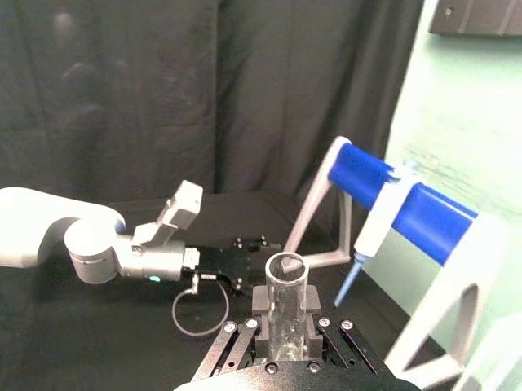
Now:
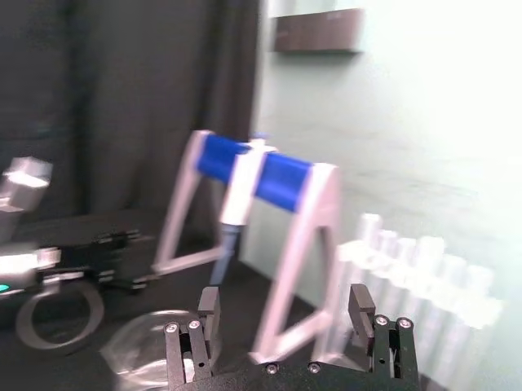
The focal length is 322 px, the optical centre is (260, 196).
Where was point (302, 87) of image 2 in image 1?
[463, 77]
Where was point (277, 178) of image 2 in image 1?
[425, 217]
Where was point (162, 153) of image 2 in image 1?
[293, 141]
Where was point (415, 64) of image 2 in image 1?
out of view
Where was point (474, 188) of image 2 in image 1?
out of view
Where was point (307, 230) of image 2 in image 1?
[453, 288]
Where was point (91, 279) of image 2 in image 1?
[223, 282]
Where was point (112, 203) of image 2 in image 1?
[243, 184]
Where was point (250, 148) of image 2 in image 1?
[398, 178]
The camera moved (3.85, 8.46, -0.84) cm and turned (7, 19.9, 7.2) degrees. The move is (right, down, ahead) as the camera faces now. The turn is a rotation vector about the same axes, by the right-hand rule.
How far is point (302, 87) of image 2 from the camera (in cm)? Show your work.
Match in image 1: (463, 77)
Lens distortion: small
Corrected for the turn = (463, 77) rotated by (-7, -19.9, -7.2) degrees = (315, 118)
Disparity in y = 118 − 87 = 31 px
Pixels from centre = 118 − 196 = -78 px
Depth = (focal length × move down − pixels from centre × move ahead) ÷ disparity = (322 × 8.46 − (-78) × (-0.84)) ÷ 31 = (2724.12 − 65.52) ÷ 31 = 2658.6 ÷ 31 = 85.8 cm
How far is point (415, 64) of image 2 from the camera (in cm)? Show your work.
Match in image 1: out of view, so can't triangulate
Estimated depth ≈ 66.2 cm
